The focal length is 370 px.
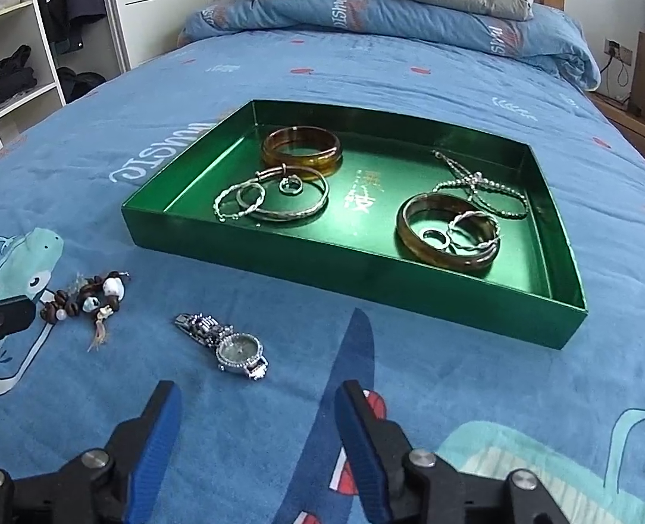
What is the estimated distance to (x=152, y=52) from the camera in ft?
4.38

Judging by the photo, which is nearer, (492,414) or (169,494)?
(169,494)

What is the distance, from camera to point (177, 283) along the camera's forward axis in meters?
0.22

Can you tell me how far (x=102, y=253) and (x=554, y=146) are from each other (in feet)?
1.82

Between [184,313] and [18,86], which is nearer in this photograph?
[184,313]

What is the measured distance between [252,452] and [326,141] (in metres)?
0.28

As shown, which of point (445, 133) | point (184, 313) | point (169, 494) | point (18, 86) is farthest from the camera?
point (18, 86)

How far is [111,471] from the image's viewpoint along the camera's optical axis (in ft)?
0.20

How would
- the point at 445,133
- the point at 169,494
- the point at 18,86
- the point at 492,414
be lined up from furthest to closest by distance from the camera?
the point at 18,86 → the point at 445,133 → the point at 492,414 → the point at 169,494

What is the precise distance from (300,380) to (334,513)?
0.219ft

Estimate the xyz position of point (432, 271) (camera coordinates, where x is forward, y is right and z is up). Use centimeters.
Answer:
(18.0, 5.6, -0.4)

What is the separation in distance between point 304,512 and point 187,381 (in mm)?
88

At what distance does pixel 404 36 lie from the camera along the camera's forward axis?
105.3cm

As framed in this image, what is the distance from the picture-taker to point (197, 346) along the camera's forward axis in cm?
18.5

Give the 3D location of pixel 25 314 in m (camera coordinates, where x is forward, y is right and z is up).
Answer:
(0.134, -0.144, -0.024)

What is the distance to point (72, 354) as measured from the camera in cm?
18.0

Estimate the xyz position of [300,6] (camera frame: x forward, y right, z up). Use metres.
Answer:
(1.085, -0.034, 0.921)

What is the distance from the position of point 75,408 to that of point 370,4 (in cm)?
134.7

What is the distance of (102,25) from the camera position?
1.11 meters

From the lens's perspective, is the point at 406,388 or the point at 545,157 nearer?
the point at 406,388

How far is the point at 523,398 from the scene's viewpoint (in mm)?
160

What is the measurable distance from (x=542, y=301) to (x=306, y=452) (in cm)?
14.0

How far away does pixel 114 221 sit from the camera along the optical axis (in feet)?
0.87
